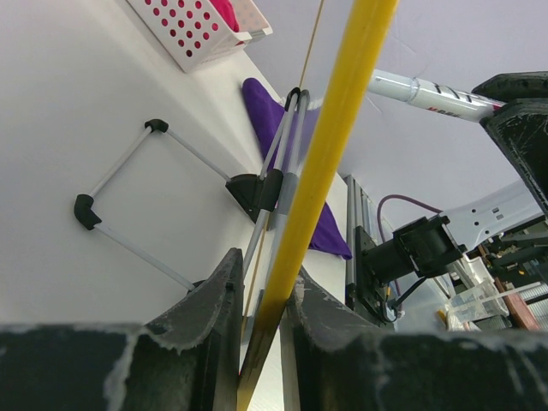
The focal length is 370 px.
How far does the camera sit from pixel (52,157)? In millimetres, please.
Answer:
Depth: 246 mm.
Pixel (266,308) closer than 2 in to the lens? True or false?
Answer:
False
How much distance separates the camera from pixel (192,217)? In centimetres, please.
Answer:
Roughly 33.3 cm from the viewpoint.
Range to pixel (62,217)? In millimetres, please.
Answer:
230 mm, roughly.
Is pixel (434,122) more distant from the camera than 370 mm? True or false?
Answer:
True
